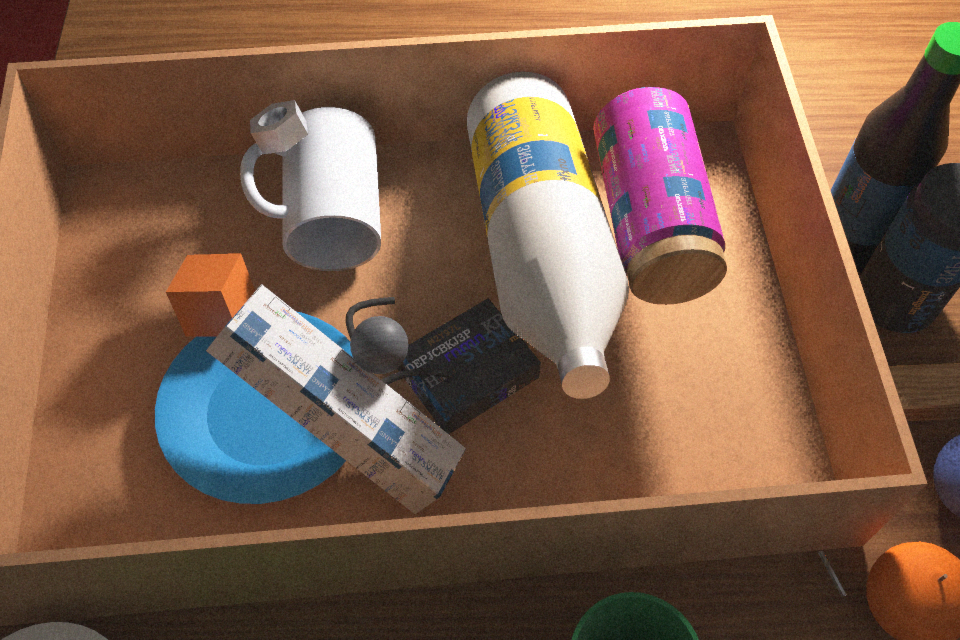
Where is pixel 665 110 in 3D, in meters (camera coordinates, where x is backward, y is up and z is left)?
(-0.742, 0.150, -0.132)

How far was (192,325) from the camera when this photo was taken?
2.566ft

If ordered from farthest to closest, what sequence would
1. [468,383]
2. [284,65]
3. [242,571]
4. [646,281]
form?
[284,65], [468,383], [646,281], [242,571]

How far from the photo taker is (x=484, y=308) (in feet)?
2.616

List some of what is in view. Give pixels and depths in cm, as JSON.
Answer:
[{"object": "box", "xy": [473, 364], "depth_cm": 77.3}]

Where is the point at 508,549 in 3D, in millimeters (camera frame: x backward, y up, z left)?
(-665, -147, -18)

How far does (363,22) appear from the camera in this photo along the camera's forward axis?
99.1 centimetres

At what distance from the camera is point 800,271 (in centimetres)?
79.5

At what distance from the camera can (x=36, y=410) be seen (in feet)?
2.560

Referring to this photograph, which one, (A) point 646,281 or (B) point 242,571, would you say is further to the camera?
(A) point 646,281

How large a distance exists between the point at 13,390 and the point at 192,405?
0.124 meters

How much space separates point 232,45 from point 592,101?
34.7 cm

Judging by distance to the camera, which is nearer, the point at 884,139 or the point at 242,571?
the point at 242,571

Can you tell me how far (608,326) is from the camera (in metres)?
0.669

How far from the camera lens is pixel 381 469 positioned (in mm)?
709

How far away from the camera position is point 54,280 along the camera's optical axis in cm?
83.8

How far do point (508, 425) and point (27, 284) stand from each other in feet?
1.240

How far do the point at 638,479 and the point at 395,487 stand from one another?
0.178 metres
